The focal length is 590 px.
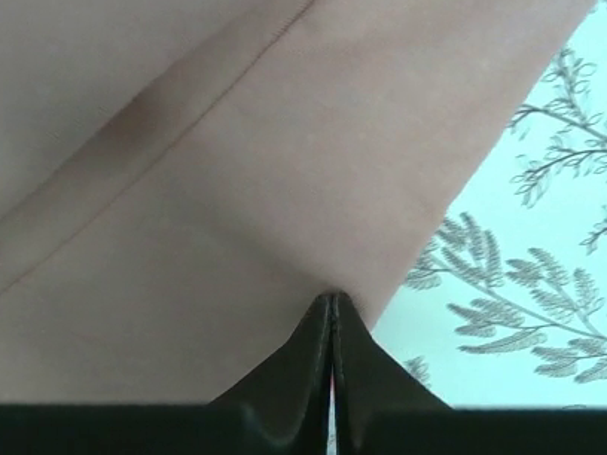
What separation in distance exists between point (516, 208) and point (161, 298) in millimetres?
99

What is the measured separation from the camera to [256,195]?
137 millimetres

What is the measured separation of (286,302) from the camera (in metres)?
0.146

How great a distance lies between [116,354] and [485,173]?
0.347 feet

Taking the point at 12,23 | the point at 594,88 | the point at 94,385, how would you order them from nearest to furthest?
the point at 12,23 < the point at 94,385 < the point at 594,88

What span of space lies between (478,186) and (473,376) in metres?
0.057

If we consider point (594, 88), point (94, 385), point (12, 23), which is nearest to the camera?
point (12, 23)

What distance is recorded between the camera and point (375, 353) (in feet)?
0.337

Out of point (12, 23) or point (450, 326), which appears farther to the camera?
point (450, 326)

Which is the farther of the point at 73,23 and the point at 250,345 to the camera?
the point at 250,345

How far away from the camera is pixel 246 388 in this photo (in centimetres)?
8.8

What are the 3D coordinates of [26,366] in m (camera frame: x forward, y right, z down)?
(0.134, -0.062, 0.031)

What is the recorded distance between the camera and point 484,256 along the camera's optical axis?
0.163 meters

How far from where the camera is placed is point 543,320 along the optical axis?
0.565ft

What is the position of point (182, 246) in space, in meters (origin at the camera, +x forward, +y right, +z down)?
(0.137, -0.028, 0.004)

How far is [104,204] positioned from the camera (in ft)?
0.431

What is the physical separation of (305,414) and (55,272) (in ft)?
0.261

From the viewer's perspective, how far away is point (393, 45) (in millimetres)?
140

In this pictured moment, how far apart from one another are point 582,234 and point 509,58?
5.9 cm

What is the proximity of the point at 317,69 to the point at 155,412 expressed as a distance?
0.370 ft

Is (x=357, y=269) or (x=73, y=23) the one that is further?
(x=357, y=269)

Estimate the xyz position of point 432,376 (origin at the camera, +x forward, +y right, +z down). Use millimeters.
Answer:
(166, 37, 43)

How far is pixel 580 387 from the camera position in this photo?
0.592 ft
